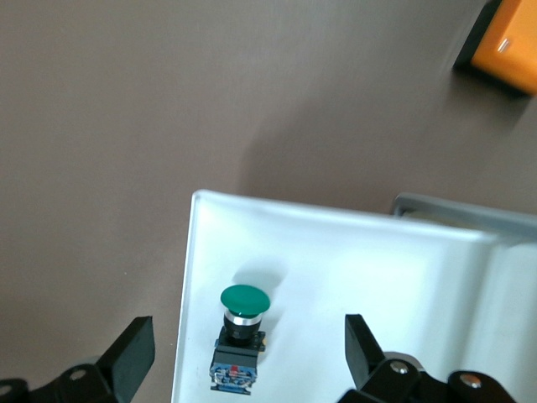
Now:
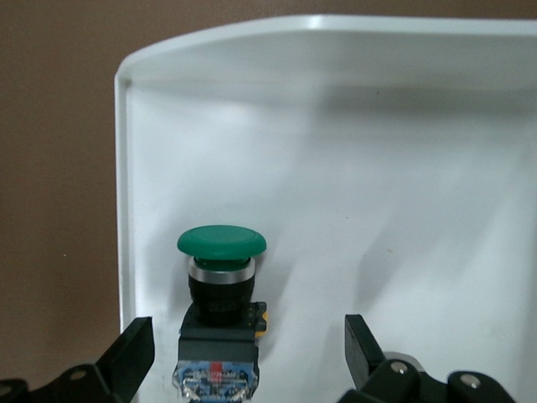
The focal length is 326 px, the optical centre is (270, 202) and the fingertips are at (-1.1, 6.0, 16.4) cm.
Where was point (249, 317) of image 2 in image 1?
[255, 341]
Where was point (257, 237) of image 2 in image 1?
[266, 300]
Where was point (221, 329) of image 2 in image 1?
[239, 347]
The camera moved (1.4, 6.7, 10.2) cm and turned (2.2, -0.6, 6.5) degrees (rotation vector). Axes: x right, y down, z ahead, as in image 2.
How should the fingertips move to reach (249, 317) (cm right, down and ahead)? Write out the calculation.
In image 1: (255, 341)
Lens distortion: small
With the camera's turn undone = (255, 341) rotated by (-2.2, 0.6, -6.5) degrees = (275, 357)
Disparity in y = 357 - 317 = 40 px
Pixels from centre = 357 - 202 = 155 px
Depth = (focal length * move down - pixels from centre * move ahead) / disparity = (326 * 6.7 - 155 * 10.2) / 40 = (2184.2 - 1581) / 40 = 603.2 / 40 = 15.1 cm
Right of the camera = (x - centre x) * depth / focal length = (249 - 270) * 15.1 / 326 = -1.0 cm
Down from the camera = (y - centre y) * depth / focal length = (317 - 202) * 15.1 / 326 = 5.3 cm
From the fingertips = (right, down, depth) - fingertips = (-1.0, 5.3, 15.1) - (-1.1, 6.0, 16.4) = (0.1, -0.7, -1.3) cm
If I closed now, would that point be between the fingertips? yes
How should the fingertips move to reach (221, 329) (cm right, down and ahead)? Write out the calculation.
In image 1: (239, 347)
Lens distortion: small
With the camera's turn undone = (239, 347) rotated by (-2.2, 0.6, -6.5) degrees = (260, 365)
Disparity in x = 260 - 221 = 39 px
Pixels from centre = 260 - 270 = -10 px
Depth = (focal length * move right - pixels from centre * move ahead) / disparity = (326 * 1.4 - (-10) * 10.2) / 39 = (456.4 - (-102)) / 39 = 558.4 / 39 = 14.3 cm
Right of the camera = (x - centre x) * depth / focal length = (221 - 270) * 14.3 / 326 = -2.1 cm
Down from the camera = (y - centre y) * depth / focal length = (329 - 202) * 14.3 / 326 = 5.6 cm
From the fingertips = (right, down, depth) - fingertips = (-2.1, 5.6, 14.3) - (-1.1, 6.0, 16.4) = (-1.0, -0.4, -2.1) cm
If I closed now, would that point be between the fingertips? yes
